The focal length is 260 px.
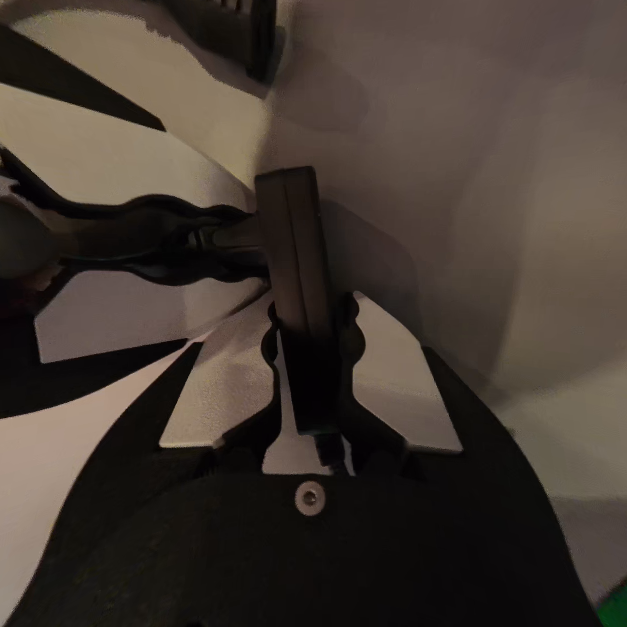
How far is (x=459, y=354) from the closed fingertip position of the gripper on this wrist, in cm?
9.1

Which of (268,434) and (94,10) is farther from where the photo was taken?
(94,10)

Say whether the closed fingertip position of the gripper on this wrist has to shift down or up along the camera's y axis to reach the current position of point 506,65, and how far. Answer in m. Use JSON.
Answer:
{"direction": "up", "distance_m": 0.109}

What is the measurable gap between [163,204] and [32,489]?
216 mm

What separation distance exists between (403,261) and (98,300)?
0.133 m

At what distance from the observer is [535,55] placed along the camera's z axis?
4.87 inches

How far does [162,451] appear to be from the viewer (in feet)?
0.198

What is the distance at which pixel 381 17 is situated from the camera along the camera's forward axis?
0.400ft

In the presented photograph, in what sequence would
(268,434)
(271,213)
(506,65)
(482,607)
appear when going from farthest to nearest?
(506,65), (271,213), (268,434), (482,607)

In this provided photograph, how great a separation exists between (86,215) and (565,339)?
0.229m

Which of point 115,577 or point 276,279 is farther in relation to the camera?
point 276,279

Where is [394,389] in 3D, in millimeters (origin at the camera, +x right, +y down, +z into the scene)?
(24, 22, 77)

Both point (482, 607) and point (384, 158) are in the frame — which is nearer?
point (482, 607)

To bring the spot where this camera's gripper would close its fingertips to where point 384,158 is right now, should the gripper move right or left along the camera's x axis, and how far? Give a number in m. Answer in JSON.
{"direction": "right", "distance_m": 0.037}

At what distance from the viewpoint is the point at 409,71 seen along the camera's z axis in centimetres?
12.6

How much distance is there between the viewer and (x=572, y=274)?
14.3cm

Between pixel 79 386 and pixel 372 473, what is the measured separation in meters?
0.089

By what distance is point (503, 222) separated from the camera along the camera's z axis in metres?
0.138

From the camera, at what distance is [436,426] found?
0.067m

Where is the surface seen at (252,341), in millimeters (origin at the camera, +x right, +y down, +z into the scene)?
(-22, 10, 94)

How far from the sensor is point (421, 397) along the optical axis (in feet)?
0.243

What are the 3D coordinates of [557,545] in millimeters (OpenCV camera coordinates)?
(44, 42, 47)

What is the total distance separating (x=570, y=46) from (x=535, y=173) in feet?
0.181

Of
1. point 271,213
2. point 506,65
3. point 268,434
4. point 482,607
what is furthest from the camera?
point 506,65

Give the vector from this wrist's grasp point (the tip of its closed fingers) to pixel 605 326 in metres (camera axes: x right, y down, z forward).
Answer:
(0.165, 0.016, 0.004)

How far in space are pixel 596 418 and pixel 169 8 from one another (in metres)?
0.307

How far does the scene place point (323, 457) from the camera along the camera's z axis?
5.34 inches
